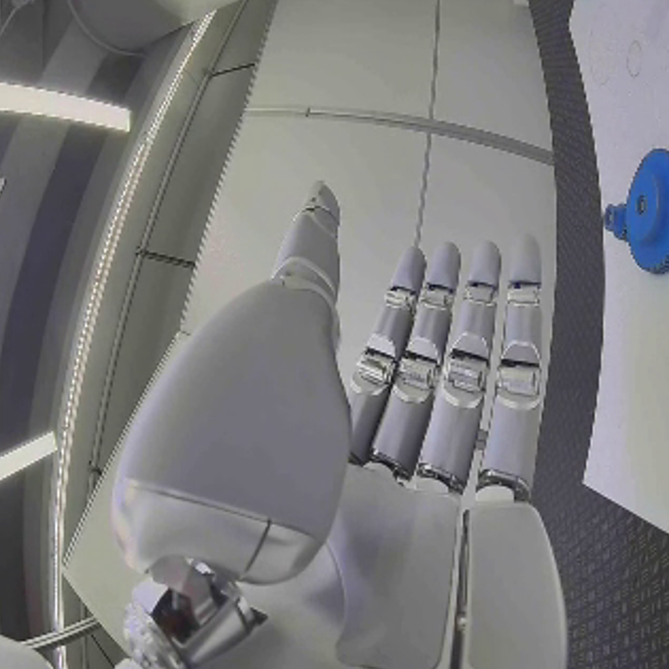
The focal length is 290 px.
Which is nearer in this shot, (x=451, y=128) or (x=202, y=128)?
(x=451, y=128)

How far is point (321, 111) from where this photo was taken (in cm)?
94.9

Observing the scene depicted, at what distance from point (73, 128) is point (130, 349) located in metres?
1.315

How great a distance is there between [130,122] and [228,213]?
0.917 meters

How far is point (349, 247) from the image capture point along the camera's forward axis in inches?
35.47

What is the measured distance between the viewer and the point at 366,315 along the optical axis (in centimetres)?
87.3

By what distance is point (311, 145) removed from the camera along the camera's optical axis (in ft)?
3.131

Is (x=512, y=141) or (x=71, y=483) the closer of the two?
(x=512, y=141)

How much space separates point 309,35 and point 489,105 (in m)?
0.798

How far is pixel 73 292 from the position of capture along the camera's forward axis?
3.796 feet

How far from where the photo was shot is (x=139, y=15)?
97.5 centimetres

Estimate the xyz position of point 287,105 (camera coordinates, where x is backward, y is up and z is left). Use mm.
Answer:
(-989, 725, 176)

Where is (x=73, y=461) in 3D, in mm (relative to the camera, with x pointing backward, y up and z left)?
(-1204, -645, 1483)

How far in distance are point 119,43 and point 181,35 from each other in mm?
464

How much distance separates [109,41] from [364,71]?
1.734 meters

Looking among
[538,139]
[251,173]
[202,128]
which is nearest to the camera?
[538,139]

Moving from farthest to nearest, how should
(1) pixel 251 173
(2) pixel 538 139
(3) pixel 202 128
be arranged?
(3) pixel 202 128, (1) pixel 251 173, (2) pixel 538 139

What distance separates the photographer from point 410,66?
86.7 cm

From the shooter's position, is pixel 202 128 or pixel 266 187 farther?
pixel 202 128

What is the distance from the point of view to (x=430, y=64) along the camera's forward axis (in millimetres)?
847

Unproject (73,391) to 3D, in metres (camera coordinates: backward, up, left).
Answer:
(-1.109, -0.277, 1.329)

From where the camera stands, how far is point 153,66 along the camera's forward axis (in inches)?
48.00

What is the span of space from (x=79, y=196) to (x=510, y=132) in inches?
84.85
